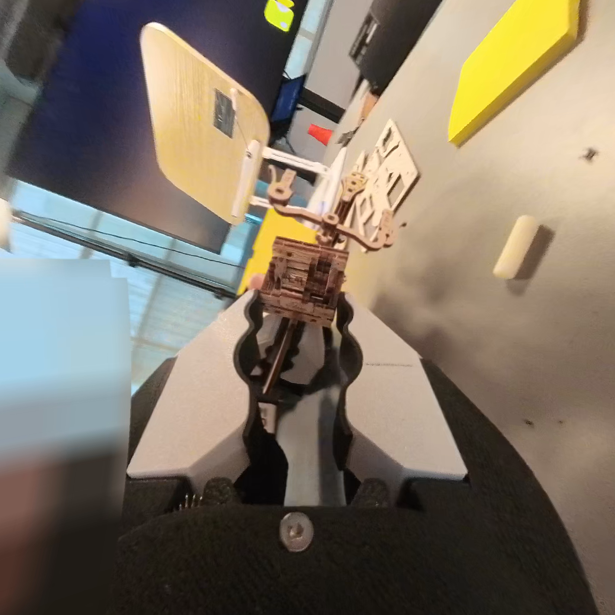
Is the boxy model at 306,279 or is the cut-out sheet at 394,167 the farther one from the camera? the cut-out sheet
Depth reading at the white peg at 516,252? 141mm
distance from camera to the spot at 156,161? 1474mm
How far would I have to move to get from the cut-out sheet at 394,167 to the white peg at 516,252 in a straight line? 224mm
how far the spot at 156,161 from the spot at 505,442 1765mm
